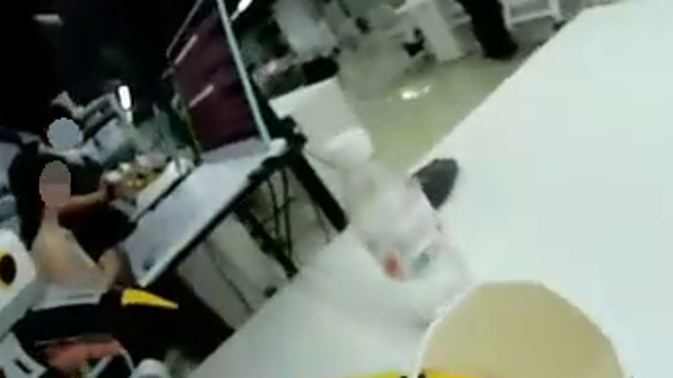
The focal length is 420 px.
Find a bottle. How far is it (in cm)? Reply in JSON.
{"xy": [397, 226], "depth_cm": 29.0}
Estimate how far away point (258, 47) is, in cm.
476.8
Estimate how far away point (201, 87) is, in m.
0.61
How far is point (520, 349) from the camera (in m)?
0.12
